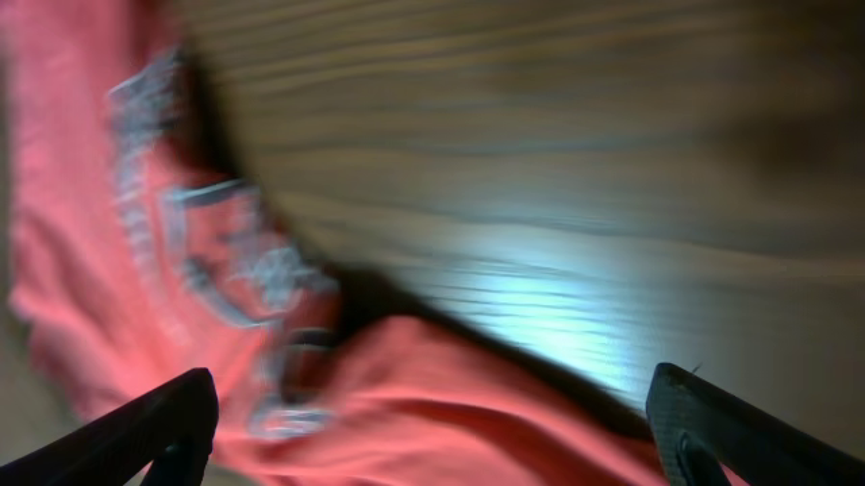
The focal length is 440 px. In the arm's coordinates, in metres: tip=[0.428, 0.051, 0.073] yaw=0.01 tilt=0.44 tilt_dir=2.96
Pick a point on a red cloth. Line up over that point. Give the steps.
Red cloth: at (166, 284)
Going straight down, the gripper lands at: (523, 265)
Gap right in the picture ≈ -0.188 m
Gap up in the picture ≈ -0.038 m
Picture right, in the arm's axes = (cos(yaw), sin(yaw)) = (cos(0.01), sin(0.01)) = (1.000, 0.010)
Picture up, in the arm's axes = (-sin(yaw), cos(yaw)) = (-0.010, 1.000)
Move = gap right × picture right + gap up × picture up = -0.188 × (1.000, 0.010) + (-0.038) × (-0.010, 1.000) = (-0.188, -0.040) m
New position = tip + move = (0.428, 0.051) + (-0.188, -0.040) = (0.240, 0.011) m
Distance to move = √((-0.188)² + (-0.040)²) = 0.192 m
Lined up before moving (within 0.02 m)? 0.192 ≥ 0.02, so no
